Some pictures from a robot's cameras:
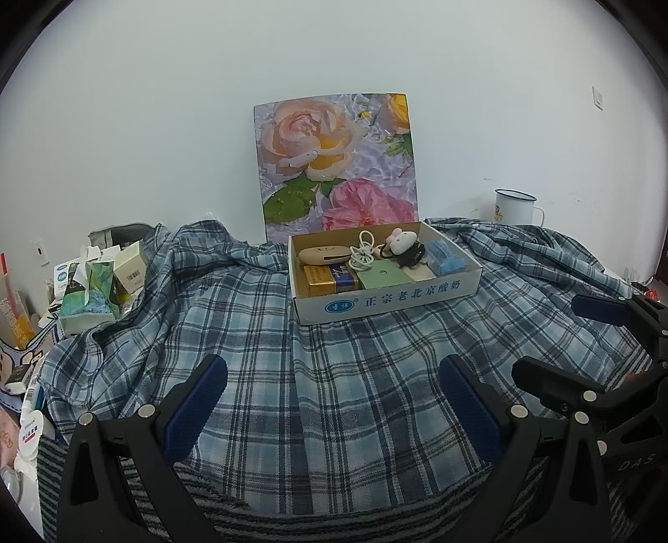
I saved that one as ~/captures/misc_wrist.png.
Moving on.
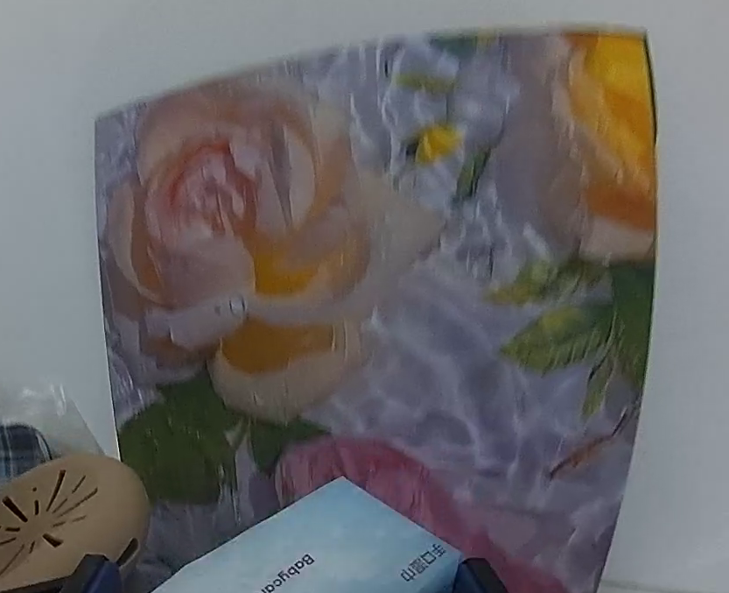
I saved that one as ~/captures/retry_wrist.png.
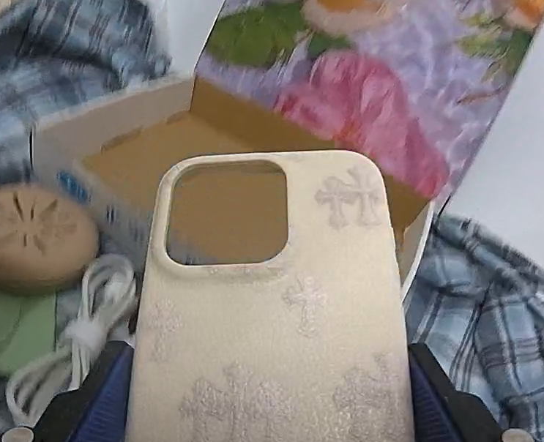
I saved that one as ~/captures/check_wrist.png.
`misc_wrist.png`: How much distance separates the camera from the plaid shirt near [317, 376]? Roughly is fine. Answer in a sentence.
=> The plaid shirt near [317, 376] sits 22 centimetres from the camera.
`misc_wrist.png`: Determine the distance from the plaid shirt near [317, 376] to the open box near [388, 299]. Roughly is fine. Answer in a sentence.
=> The actual distance between the plaid shirt near [317, 376] and the open box near [388, 299] is close to 12 centimetres.
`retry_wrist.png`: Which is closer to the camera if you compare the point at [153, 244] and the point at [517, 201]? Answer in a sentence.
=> The point at [153, 244] and the point at [517, 201] differ in depth, and the closer of them is the point at [517, 201].
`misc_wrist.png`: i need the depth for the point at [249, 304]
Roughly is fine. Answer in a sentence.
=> Seen from the camera, the point at [249, 304] lies at a depth of 33 centimetres.
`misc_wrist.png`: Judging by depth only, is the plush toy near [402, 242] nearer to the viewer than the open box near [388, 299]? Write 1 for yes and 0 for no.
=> 0
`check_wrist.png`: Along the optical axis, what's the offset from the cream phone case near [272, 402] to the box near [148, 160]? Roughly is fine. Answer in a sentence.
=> From the viewpoint, the box near [148, 160] is farther than the cream phone case near [272, 402] by approximately 22 centimetres.
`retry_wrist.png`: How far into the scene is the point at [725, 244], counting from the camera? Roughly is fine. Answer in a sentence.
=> The z-distance from the camera to the point at [725, 244] is 21 centimetres.
